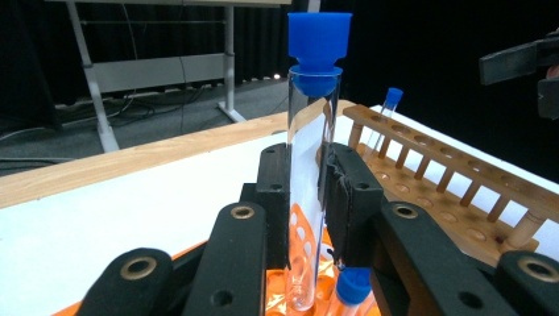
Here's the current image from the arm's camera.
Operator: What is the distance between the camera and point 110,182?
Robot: 341 millimeters.
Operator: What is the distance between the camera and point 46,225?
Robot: 279 millimeters.
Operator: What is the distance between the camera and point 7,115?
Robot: 1405 millimeters.
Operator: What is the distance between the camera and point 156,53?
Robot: 1863 millimeters.
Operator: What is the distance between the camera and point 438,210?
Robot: 330 millimeters.
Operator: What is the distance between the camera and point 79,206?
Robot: 304 millimeters.
